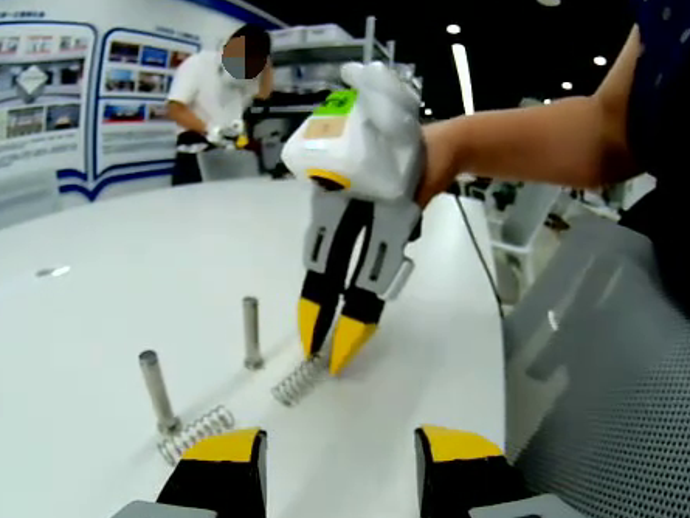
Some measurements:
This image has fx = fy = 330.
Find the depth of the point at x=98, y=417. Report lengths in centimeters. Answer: Approx. 15.8 cm
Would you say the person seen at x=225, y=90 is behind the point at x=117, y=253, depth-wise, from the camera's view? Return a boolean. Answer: True
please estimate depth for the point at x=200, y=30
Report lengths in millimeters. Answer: Approx. 2123 mm
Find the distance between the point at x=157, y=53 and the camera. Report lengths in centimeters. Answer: Approx. 185.0 cm
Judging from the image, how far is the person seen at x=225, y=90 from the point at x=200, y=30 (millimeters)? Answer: Approx. 1654 mm
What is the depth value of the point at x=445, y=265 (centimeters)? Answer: Approx. 53.4 cm
